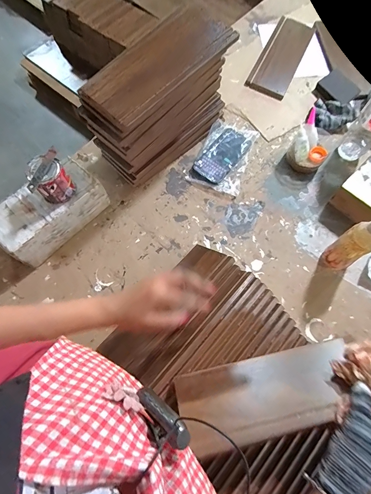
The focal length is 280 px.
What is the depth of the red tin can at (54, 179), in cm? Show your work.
Opposite edges: (34, 157), (69, 200)
Actual span ≈ 10.5 cm
Apparent span = √((69 - 34)² + (200 - 157)²) = 55 px
Depth = focal length · actual span / apparent span = 280 · 10.5 / 55 = 53.5 cm
